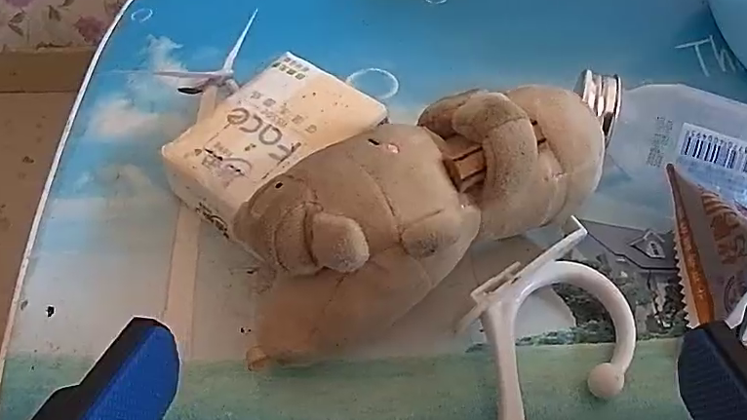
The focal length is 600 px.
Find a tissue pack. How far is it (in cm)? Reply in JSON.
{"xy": [266, 139], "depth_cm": 18.2}
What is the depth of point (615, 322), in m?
0.168
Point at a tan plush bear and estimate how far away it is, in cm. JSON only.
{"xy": [393, 216], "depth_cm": 13.8}
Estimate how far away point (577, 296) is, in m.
0.180
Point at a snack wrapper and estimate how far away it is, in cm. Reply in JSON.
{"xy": [730, 250], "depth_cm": 16.3}
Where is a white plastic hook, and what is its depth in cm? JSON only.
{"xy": [509, 397], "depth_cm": 14.5}
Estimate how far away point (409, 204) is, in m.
0.140
